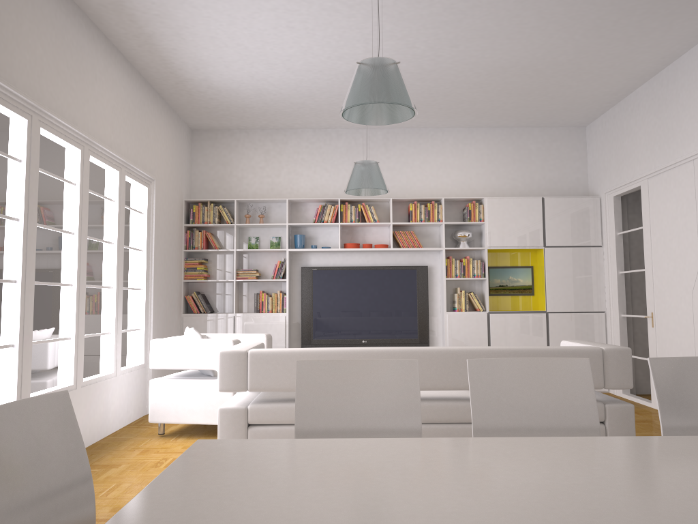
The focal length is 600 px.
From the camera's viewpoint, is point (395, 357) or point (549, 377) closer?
point (549, 377)

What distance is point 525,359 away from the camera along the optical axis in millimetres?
2376

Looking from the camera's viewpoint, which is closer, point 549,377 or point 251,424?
point 549,377

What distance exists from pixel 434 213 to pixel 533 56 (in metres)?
2.52

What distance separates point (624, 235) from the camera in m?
7.49

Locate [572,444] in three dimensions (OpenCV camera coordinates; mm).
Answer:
(668, 582, 1802)

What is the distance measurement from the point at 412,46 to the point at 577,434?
4.21 metres

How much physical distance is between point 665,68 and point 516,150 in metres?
2.31

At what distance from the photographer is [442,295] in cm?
777

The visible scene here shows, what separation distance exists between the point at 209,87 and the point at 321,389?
5.09 m

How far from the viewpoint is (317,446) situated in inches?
70.9

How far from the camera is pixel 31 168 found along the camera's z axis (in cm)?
406

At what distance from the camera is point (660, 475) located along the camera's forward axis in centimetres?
148

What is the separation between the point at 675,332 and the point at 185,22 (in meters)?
5.45

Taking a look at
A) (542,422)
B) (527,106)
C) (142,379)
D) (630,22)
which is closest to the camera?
(542,422)

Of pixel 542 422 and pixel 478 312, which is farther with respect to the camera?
pixel 478 312

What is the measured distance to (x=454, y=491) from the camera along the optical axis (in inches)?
53.7

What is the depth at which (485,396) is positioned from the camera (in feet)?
7.52

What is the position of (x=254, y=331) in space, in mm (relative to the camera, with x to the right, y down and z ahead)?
(-1190, 1040, 7619)

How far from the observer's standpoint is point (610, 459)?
1.63 meters

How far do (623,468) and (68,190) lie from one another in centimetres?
439

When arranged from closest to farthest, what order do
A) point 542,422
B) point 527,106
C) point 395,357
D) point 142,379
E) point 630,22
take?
point 542,422
point 395,357
point 630,22
point 142,379
point 527,106

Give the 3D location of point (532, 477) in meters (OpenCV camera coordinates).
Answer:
(0.45, 0.55, 1.46)
